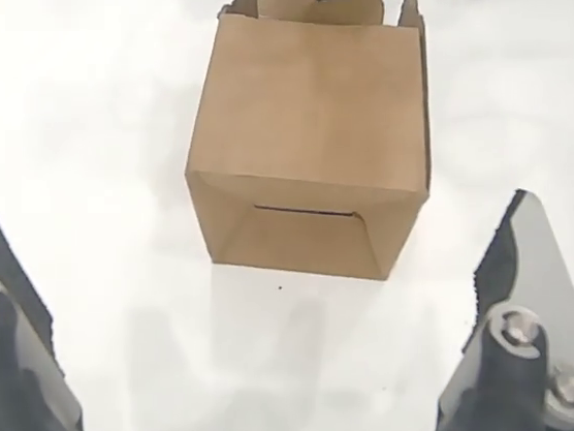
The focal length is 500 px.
I'm curious how wide the carton located at (314, 135) is. Measure in centimetres. No need to be exact. Write numbers in words. -> eight centimetres
Give an estimate of the overall length of the carton located at (314, 135). Measure in centimetres. No need to be exact. Write numbers in words. -> twelve centimetres
What's the camera depth reading for the carton located at (314, 135) in centimetres? No need to be exact. Write numbers in words. -> seventeen centimetres
